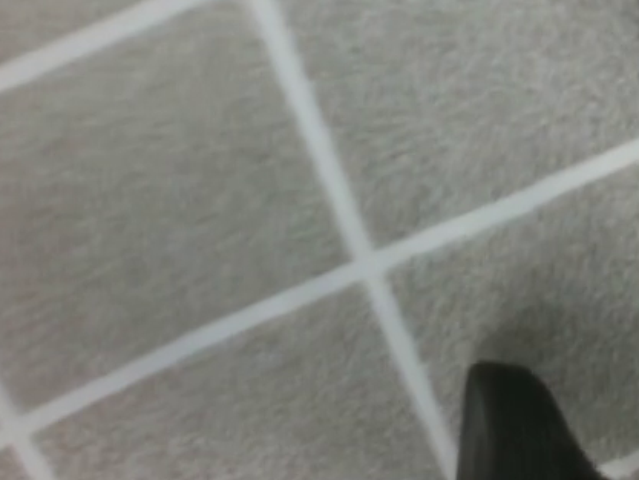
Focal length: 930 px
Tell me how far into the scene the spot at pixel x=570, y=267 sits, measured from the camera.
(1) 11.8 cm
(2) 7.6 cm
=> 1
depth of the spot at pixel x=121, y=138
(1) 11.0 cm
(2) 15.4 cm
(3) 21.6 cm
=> 1
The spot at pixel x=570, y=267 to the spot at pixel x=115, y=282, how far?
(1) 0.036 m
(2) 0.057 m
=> 2
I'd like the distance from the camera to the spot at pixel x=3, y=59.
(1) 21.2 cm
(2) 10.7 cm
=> 2
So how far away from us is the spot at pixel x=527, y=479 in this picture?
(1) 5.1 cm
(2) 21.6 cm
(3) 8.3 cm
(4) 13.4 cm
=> 3
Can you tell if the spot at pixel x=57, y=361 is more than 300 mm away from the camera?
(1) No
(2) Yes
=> 1
